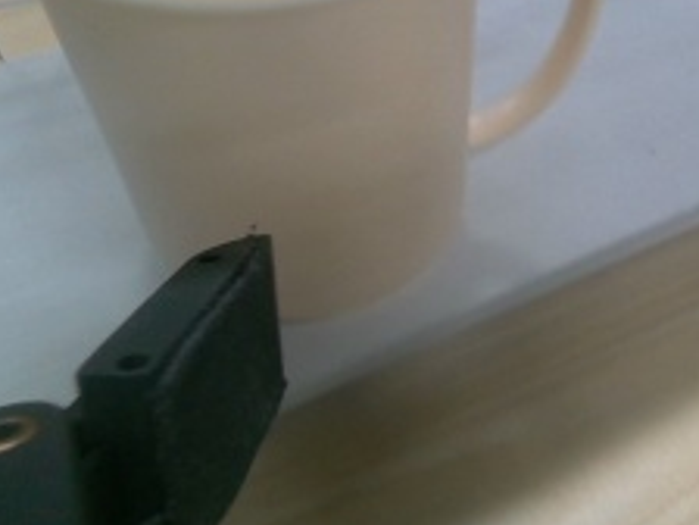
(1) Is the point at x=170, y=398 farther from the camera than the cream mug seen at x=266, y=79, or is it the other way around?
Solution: The cream mug seen at x=266, y=79
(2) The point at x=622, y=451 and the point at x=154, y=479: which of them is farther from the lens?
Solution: The point at x=622, y=451
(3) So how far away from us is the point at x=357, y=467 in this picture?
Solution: About 16.7 cm
